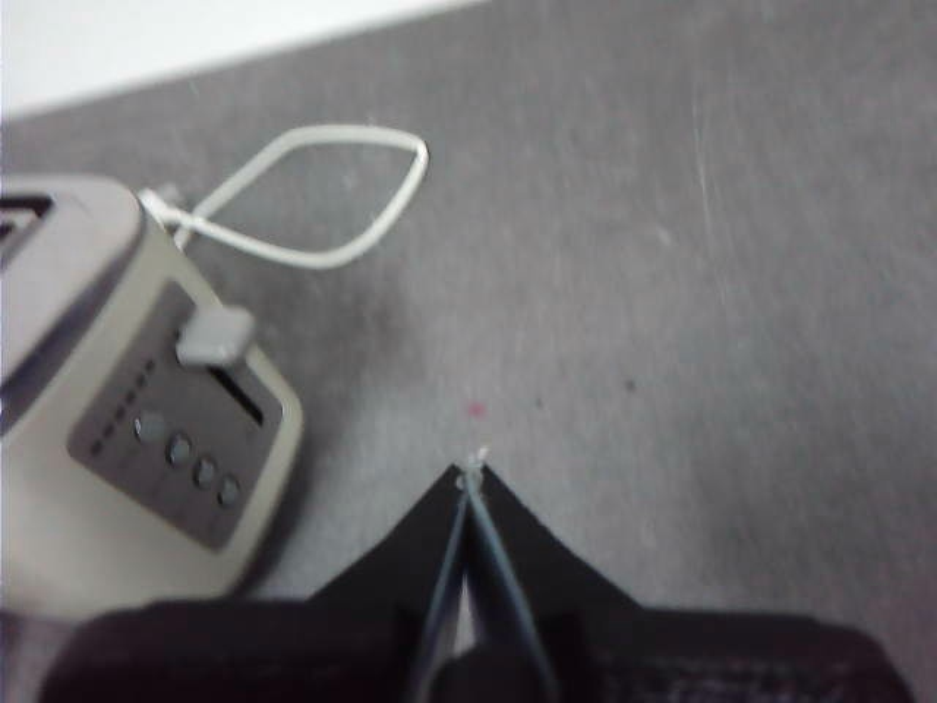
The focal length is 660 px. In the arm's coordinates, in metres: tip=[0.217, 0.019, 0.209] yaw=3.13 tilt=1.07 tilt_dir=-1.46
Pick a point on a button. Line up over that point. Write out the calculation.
Button: at (148, 425)
Where the gripper would land: (578, 698)
Offset right in the image ≈ -0.150 m
Offset up in the image ≈ 0.077 m
Image right, in the arm's axes = (cos(yaw), sin(yaw)) = (cos(3.13), sin(3.13)) = (-1.000, 0.012)
Image up, in the arm's axes = (-sin(yaw), cos(yaw)) = (-0.012, -1.000)
Move = offset right × image right + offset up × image up = -0.150 × (-1.000, 0.012) + 0.077 × (-0.012, -1.000) = (0.149, -0.079) m
Target = tip + move = (0.217, 0.019) + (0.149, -0.079) = (0.366, -0.060) m
Distance to move = √(0.149² + (-0.079)²) = 0.169 m
Lined up to begin with (within 0.02 m)? 0.169 ≥ 0.02, so no
